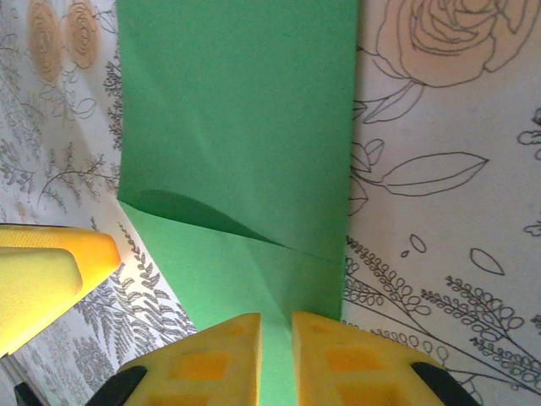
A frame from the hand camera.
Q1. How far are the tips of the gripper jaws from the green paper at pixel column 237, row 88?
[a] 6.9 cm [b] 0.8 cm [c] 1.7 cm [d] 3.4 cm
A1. a

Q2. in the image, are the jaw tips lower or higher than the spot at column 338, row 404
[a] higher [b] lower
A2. a

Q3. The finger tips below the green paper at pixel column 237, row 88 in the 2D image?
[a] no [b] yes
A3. b

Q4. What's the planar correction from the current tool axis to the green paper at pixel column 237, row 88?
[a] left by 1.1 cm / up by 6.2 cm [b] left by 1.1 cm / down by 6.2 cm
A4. a

